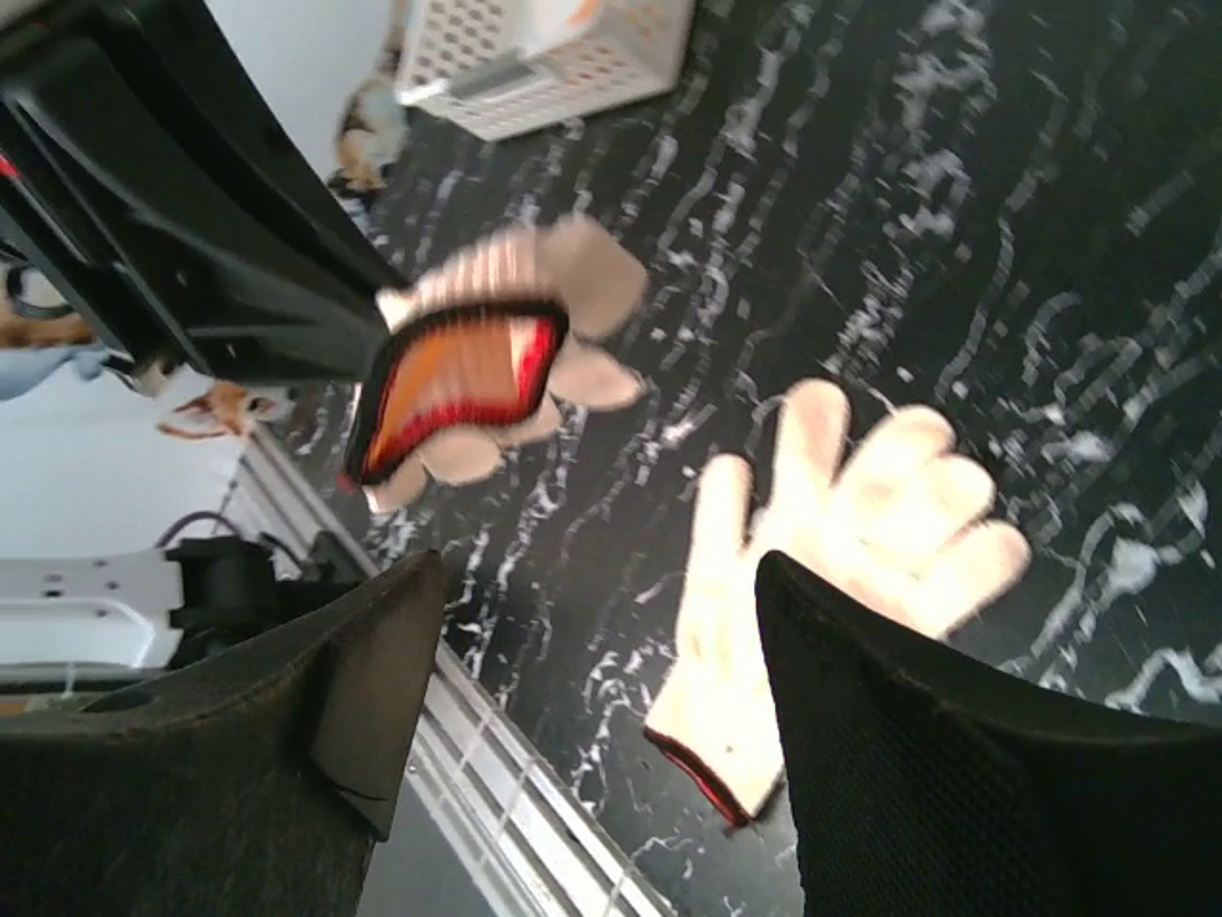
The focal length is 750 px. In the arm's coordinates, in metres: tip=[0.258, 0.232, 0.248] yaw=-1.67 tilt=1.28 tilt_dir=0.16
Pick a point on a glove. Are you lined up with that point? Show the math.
Glove: pixel (892, 533)
Going straight down, the gripper lands at: (960, 644)
Error right in the picture ≈ -0.019 m
Error up in the picture ≈ 0.048 m
Picture right, in the arm's axes = (cos(yaw), sin(yaw)) = (cos(-1.67), sin(-1.67)) = (-0.099, -0.995)
Picture up, in the arm's axes = (-sin(yaw), cos(yaw)) = (0.995, -0.099)
Move = error right × picture right + error up × picture up = -0.019 × (-0.099, -0.995) + 0.048 × (0.995, -0.099) = (0.050, 0.014) m
Target = tip + move = (0.258, 0.232) + (0.050, 0.014) = (0.308, 0.246) m
Distance to move = √(0.050² + 0.014²) = 0.052 m
Lined up (within 0.02 m)? 0.052 ≥ 0.02, so no
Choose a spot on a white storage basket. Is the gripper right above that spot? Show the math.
White storage basket: pixel (503, 67)
Going straight down, the gripper lands at: (960, 644)
Error right in the picture ≈ -0.193 m
Error up in the picture ≈ 0.360 m
Picture right, in the arm's axes = (cos(yaw), sin(yaw)) = (cos(-1.67), sin(-1.67)) = (-0.099, -0.995)
Picture up, in the arm's axes = (-sin(yaw), cos(yaw)) = (0.995, -0.099)
Move = error right × picture right + error up × picture up = -0.193 × (-0.099, -0.995) + 0.360 × (0.995, -0.099) = (0.377, 0.156) m
Target = tip + move = (0.258, 0.232) + (0.377, 0.156) = (0.635, 0.388) m
Distance to move = √(0.377² + 0.156²) = 0.408 m
Lined up (within 0.02 m)? 0.408 ≥ 0.02, so no
